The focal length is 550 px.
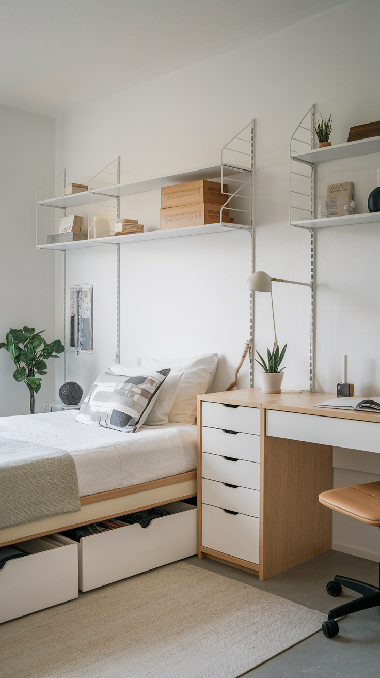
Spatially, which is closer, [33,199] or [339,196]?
[339,196]

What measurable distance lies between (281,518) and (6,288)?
279 cm

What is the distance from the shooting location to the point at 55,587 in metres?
2.24

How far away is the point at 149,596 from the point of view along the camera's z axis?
92.4 inches

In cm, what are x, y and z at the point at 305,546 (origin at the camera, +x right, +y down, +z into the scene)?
(56, 101, 269)

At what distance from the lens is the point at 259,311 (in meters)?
3.13

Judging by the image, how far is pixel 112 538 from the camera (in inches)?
95.6

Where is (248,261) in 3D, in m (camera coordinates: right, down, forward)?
(0.34, -0.45, 3.17)

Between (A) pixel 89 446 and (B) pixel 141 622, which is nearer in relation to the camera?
(B) pixel 141 622

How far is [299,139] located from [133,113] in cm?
144

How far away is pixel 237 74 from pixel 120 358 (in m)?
2.02

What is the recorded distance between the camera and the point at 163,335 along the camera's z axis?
3689 millimetres

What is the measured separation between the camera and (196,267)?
3.46 metres

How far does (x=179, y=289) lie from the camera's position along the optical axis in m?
3.57

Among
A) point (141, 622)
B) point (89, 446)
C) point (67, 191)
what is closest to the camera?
point (141, 622)

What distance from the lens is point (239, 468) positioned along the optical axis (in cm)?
257

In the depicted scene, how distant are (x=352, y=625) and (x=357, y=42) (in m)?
2.58

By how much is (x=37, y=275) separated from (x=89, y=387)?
101cm

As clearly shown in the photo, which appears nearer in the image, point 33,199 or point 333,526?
point 333,526

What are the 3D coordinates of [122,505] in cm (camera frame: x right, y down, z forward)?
(-31, 75, 252)

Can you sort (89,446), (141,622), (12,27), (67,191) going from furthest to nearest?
(67,191), (12,27), (89,446), (141,622)

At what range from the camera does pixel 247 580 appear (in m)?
2.51

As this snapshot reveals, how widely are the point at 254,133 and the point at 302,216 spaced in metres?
0.60
